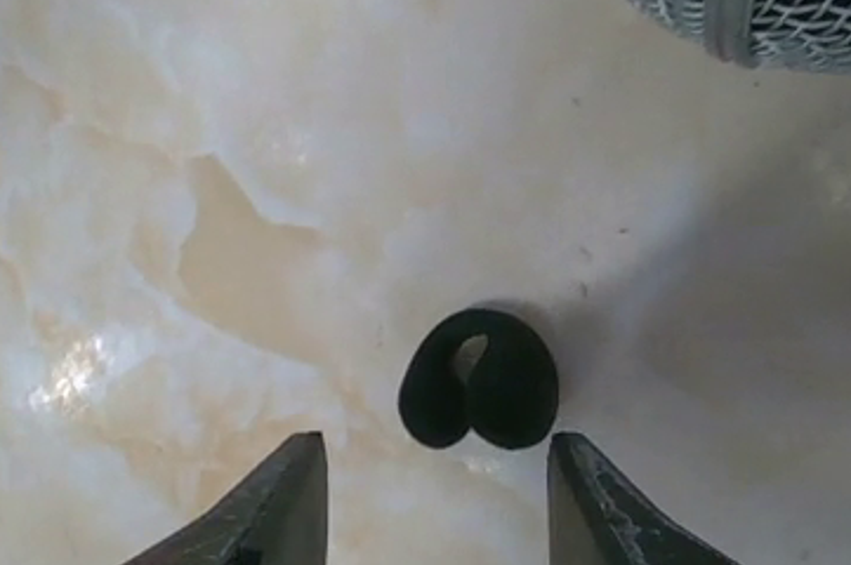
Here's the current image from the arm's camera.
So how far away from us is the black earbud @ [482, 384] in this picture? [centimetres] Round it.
I'd say 16 centimetres.
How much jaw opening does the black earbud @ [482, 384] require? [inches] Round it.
Around 1 inch across.
